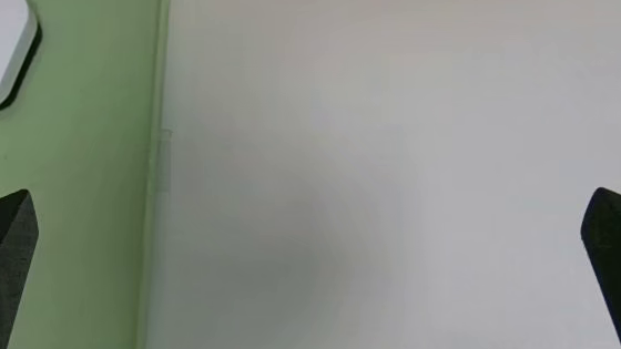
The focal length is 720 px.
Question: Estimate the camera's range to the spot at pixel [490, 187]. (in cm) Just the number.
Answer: 32.8

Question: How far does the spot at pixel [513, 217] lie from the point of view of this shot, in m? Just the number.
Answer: 0.324

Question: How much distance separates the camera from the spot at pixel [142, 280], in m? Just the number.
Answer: 0.322

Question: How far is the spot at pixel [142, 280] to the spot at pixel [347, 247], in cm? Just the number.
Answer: 9.5

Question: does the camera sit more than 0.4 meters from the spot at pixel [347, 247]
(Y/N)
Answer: N.

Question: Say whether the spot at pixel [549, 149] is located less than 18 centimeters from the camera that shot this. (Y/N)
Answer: N.

